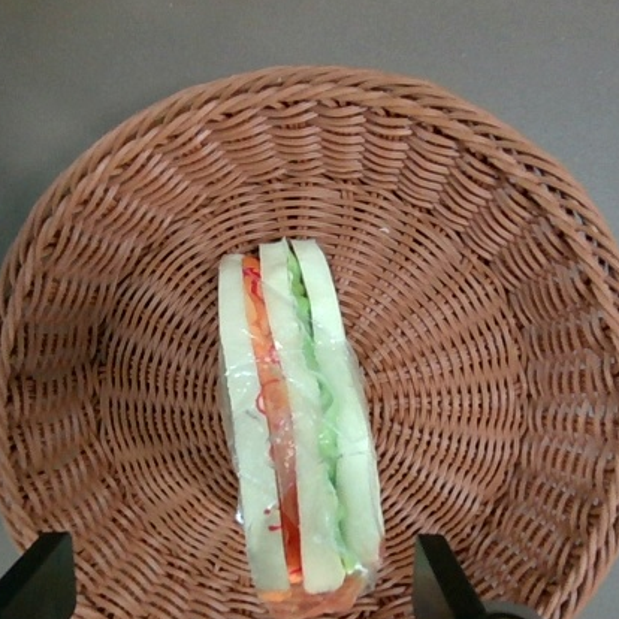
Swinging the camera to the left, is the basket at column 497, row 380 lost from view later or earlier than the middle of the current shot?
=> earlier
Which half of the photo would you search to find the part of the basket at column 497, row 380, right or left?
=> right
